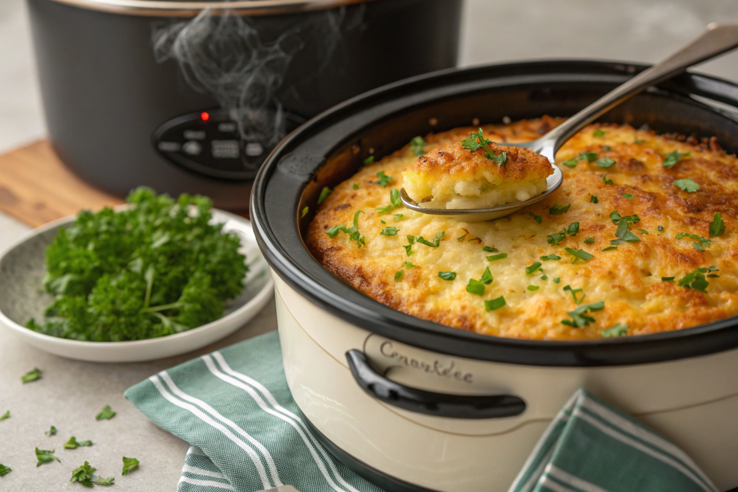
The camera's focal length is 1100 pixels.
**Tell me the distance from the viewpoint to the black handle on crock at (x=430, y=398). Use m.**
I'd say 0.531 meters.

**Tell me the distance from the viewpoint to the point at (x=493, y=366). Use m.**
I'd say 0.521 meters.

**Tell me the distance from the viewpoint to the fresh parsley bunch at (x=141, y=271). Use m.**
I'd say 0.739 meters.

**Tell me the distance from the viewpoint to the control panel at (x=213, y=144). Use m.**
I'd say 0.842 meters.

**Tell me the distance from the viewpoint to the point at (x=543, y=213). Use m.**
I'd say 0.631 meters.

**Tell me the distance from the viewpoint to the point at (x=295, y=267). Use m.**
I'd say 0.559 meters.

